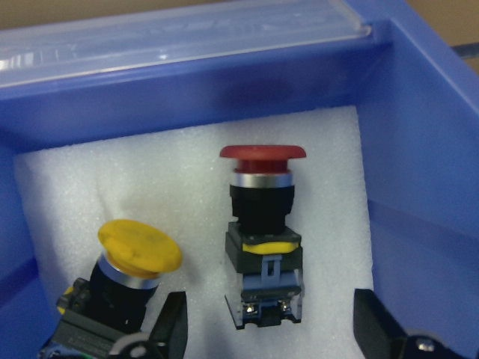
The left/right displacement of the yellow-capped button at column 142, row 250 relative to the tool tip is 55 mm to the left.
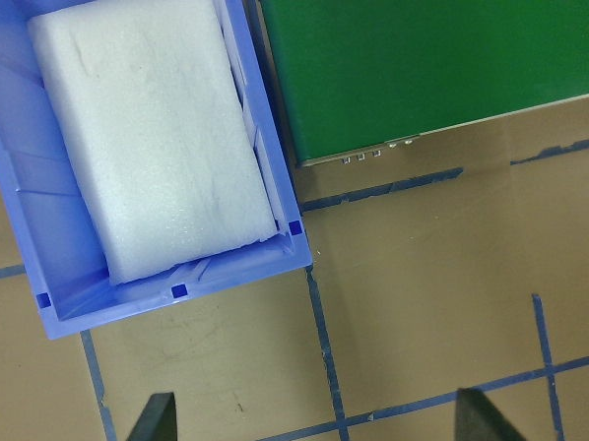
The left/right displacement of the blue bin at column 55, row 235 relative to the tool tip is 187 mm to the left.
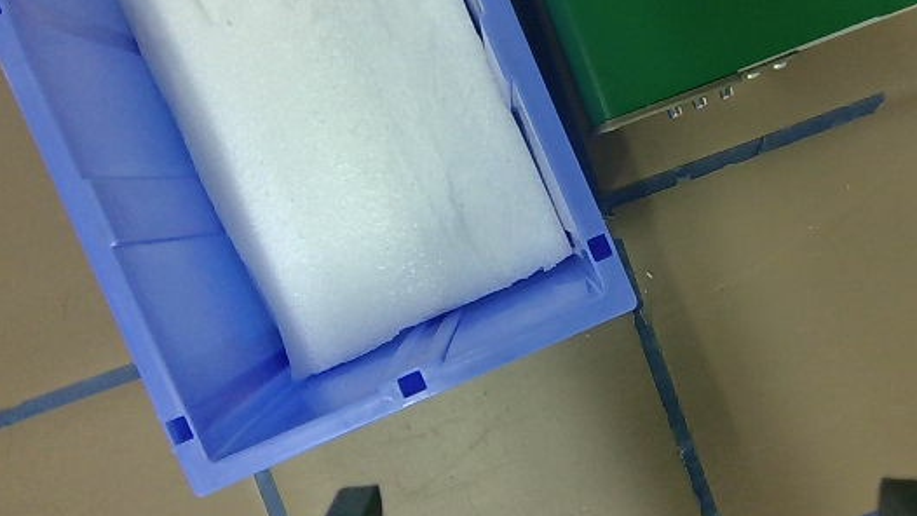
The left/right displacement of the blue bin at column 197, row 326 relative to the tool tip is 179 mm to the left.
